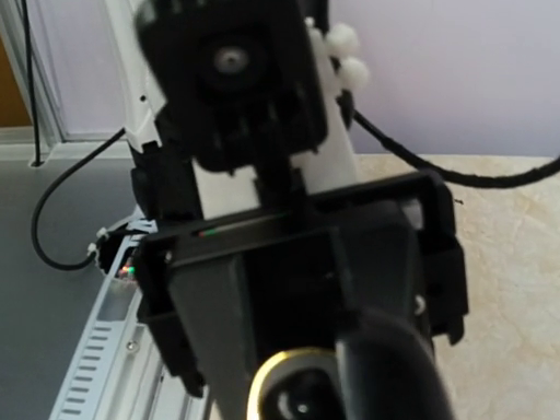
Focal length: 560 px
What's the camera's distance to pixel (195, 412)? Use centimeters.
42.5 centimeters or so.
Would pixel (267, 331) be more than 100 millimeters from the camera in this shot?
yep
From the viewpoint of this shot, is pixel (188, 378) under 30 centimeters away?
yep
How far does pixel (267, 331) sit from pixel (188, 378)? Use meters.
The distance is about 0.058 meters.
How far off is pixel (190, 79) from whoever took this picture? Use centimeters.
11.7 centimeters, roughly.
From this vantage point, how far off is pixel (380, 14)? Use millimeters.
Roughly 609 millimeters from the viewpoint.
